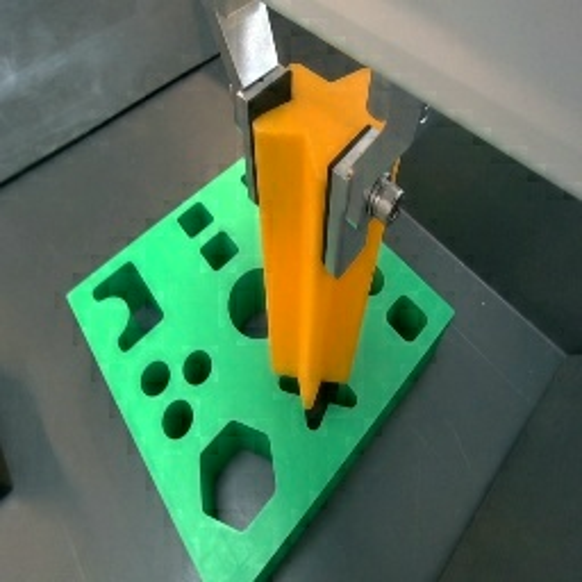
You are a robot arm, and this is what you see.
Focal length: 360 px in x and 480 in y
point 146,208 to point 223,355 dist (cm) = 21.4
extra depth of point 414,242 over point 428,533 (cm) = 12.1
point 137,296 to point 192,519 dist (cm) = 17.9
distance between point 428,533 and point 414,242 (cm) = 21.4
